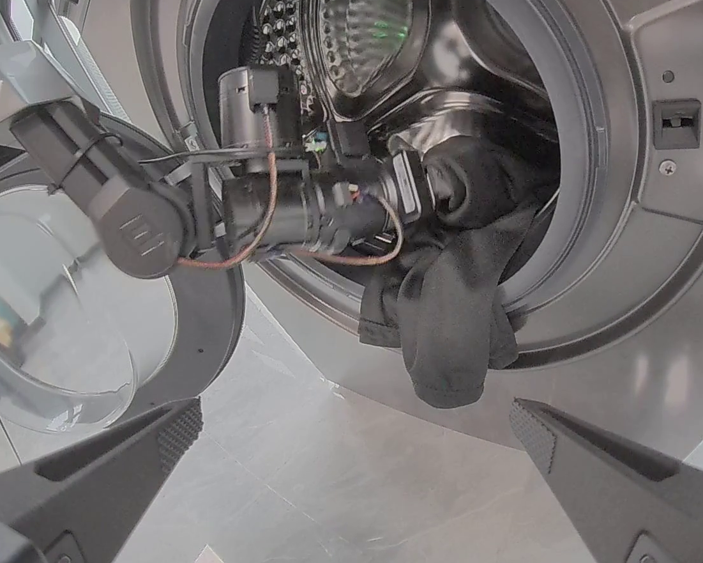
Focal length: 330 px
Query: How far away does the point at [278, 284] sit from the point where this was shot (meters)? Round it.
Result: ~0.43 meters
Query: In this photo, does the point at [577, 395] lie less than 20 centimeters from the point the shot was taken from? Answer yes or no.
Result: no
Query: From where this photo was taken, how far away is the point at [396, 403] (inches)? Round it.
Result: ~22 inches
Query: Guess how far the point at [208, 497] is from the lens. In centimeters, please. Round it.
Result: ~59 centimeters
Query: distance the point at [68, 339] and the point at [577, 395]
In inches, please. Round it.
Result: ~22 inches
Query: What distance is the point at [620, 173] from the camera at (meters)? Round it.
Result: ~0.13 meters
